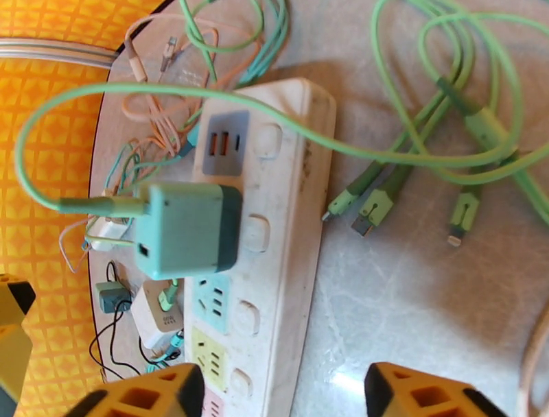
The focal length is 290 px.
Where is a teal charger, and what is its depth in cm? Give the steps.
Position in the image: (187, 232)
Edge pixels: (186, 276), (189, 183)
Apparent size = √((189 − 186)² + (276 − 183)²) = 93 px
Physical size ≈ 4.0 cm
Depth = focal length × physical size / apparent size = 290 × 4.0 / 93 = 12.5 cm
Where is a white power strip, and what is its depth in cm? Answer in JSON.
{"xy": [246, 311], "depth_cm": 13.6}
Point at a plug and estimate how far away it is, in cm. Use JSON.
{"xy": [111, 293], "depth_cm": 29.9}
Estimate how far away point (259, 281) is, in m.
0.133
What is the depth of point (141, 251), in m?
0.117
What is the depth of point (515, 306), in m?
0.084
